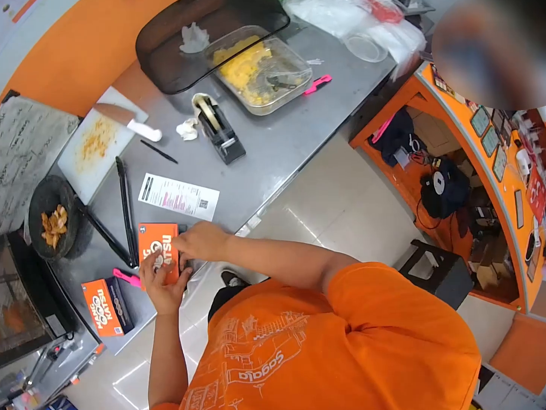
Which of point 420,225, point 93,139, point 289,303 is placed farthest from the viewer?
point 420,225

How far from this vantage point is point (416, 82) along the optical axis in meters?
0.634

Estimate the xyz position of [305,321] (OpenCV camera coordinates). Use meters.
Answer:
(0.054, 0.179, 0.325)

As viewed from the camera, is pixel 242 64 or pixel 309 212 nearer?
pixel 242 64

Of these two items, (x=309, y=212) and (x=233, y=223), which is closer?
(x=233, y=223)

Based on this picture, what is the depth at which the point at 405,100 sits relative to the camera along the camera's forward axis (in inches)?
29.89

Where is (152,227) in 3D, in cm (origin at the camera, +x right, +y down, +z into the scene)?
(-28.4, 5.2, 49.2)

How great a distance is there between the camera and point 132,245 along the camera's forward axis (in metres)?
0.534

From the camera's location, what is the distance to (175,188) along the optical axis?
1.841 ft

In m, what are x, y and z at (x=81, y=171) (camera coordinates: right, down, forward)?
(-0.601, -0.114, 0.541)

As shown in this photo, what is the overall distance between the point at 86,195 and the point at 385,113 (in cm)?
127.6

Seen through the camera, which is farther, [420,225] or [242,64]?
[420,225]

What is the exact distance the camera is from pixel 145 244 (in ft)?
1.613

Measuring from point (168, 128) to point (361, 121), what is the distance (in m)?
1.317

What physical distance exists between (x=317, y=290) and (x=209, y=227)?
10.09 inches

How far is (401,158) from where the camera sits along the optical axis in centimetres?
123.9

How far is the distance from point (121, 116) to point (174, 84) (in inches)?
7.57

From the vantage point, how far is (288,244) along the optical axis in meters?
0.439

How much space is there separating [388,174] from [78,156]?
1546 mm

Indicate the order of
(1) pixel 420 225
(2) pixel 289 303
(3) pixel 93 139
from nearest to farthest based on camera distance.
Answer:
1. (2) pixel 289 303
2. (3) pixel 93 139
3. (1) pixel 420 225

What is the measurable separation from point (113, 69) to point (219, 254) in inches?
31.17

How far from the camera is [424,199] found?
124.4cm

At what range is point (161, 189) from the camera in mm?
559
